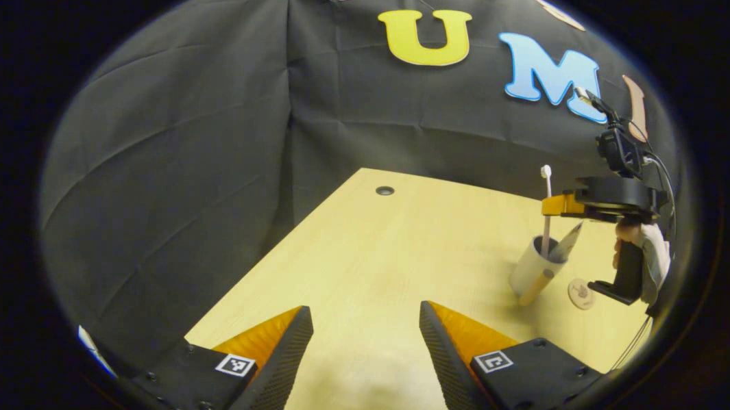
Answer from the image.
(1) How far does point (535, 167) lie from the point of view of this shot?
A: 59.1 cm
B: 32.1 cm
Solution: A: 59.1 cm
(2) What's the front-to-back distance from point (421, 275) to point (209, 265), relative to the camera?
A: 18.3 cm
B: 27.3 cm
Solution: B: 27.3 cm
(3) Tell me the distance from the viewpoint to point (426, 204).
A: 41.1 cm
B: 60.2 cm
Solution: B: 60.2 cm
(4) Judging by depth only, is point (206, 287) nearer to the viewer than point (303, 259)?
A: Yes
B: No
Solution: B: No
(5) How far away from the viewer does point (376, 339) sit?
A: 44.1 cm
B: 26.1 cm
Solution: B: 26.1 cm
(6) Roughly how far is point (376, 339) from point (421, 275) in the actual scene?
A: 16.1 cm
B: 60.0 cm
C: 31.1 cm
Solution: A: 16.1 cm
